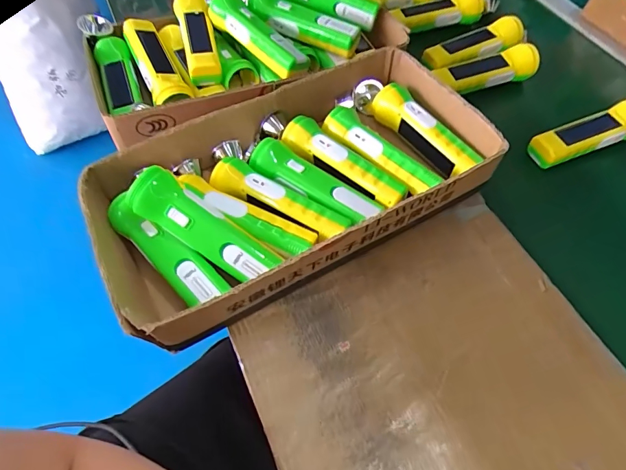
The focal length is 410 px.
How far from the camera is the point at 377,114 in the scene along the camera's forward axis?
1.792 ft

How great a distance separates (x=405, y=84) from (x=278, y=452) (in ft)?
1.552

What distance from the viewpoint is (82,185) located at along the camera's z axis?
417 mm

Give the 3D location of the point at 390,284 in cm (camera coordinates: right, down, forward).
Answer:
(8.4, 5.3, 44.8)

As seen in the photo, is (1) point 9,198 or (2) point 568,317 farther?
(1) point 9,198

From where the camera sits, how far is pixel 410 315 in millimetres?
430

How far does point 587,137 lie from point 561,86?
0.330 m

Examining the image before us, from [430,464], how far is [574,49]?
30.61 inches

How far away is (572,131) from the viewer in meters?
0.536

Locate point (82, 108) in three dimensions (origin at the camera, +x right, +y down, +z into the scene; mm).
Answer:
(-755, -415, 1347)

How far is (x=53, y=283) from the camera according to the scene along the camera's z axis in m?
1.659

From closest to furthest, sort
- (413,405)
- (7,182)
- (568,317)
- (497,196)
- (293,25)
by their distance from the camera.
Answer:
(413,405)
(568,317)
(293,25)
(497,196)
(7,182)

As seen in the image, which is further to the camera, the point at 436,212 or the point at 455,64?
the point at 455,64

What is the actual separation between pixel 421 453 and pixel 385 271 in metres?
0.180

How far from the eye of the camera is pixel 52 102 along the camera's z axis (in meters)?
1.317

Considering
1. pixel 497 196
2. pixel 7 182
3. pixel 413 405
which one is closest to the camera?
pixel 413 405

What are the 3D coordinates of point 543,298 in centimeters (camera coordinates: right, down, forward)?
(24.3, 6.7, 43.2)

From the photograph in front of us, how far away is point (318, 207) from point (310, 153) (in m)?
0.085

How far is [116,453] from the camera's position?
0.348 m

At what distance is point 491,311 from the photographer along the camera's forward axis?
426 millimetres

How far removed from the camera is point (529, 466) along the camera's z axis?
354 mm

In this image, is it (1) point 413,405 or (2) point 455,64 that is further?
(2) point 455,64

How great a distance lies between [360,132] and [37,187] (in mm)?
1471
